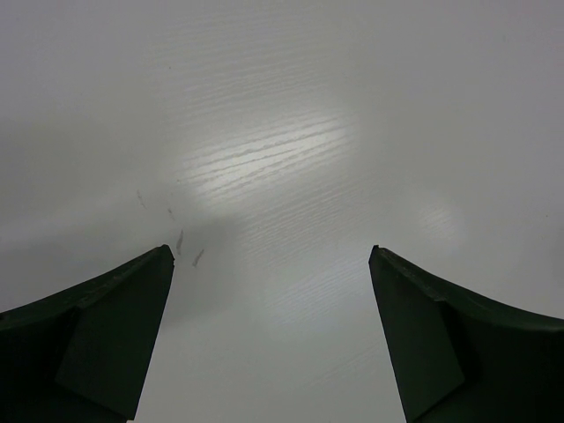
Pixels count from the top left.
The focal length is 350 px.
point <339, 122> distance from viewpoint (m): 0.276
point <156, 366> range from camera (m): 0.240
depth of point <380, 383> (m): 0.323
distance between point <104, 401> and point <380, 383> (m): 0.290
point <107, 56> observed depth (m): 0.209
point <122, 120> depth value (m): 0.216
